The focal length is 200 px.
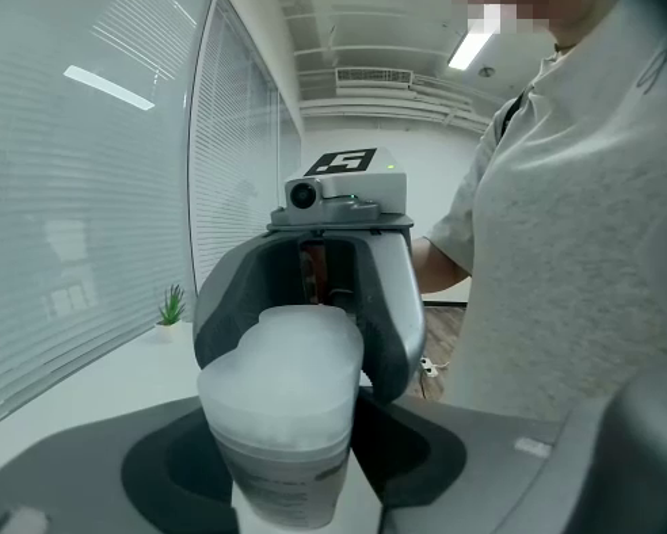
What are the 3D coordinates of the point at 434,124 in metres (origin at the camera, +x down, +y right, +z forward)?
(-2.118, 1.544, 2.666)

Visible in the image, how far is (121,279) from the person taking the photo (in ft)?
1.076

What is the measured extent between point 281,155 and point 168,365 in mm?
1769

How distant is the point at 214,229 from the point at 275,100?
138.5 cm

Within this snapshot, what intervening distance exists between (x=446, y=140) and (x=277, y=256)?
3.618m

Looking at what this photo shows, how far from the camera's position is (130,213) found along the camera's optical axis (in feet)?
1.155

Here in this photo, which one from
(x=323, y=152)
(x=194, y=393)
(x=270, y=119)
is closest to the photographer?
(x=194, y=393)

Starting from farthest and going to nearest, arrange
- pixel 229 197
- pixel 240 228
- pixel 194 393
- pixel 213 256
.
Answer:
pixel 240 228 → pixel 229 197 → pixel 213 256 → pixel 194 393

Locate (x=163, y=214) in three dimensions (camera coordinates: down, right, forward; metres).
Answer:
(-0.165, -0.481, 0.463)

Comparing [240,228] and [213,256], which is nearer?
[213,256]

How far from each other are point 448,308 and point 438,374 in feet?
6.134

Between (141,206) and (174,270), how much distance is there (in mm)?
217

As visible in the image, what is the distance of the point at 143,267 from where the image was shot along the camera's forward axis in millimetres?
396

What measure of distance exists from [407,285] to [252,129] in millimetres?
1351

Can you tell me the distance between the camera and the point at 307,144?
2.662 meters

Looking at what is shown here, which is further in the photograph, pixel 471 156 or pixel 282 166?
pixel 471 156

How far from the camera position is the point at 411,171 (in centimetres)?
274.9

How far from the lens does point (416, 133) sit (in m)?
2.688

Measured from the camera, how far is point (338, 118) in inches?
104.27

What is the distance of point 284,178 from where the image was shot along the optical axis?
1.729 m

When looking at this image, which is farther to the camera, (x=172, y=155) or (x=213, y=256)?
(x=213, y=256)

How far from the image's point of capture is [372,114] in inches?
93.52

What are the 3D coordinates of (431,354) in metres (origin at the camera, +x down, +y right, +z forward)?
(0.762, 0.904, 1.693)
